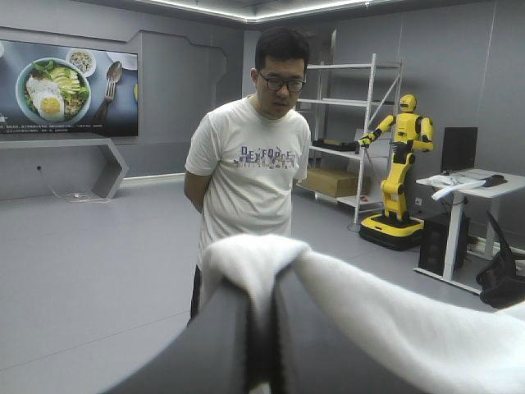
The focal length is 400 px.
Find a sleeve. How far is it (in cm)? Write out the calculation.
Location: (203, 158)
Endpoints: (199, 175), (212, 123)
Apparent size = sqrt((212 - 199)^2 + (175 - 123)^2) = 54 px
Actual size: about 19.7 cm
Distance from the camera = focal length * actual size / apparent size = 400 * 19.7 / 54 = 145.9 cm
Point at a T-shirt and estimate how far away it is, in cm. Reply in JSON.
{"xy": [254, 155], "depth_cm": 143.5}
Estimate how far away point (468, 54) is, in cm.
407.3
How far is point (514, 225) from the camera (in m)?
3.81
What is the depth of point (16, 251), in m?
3.56
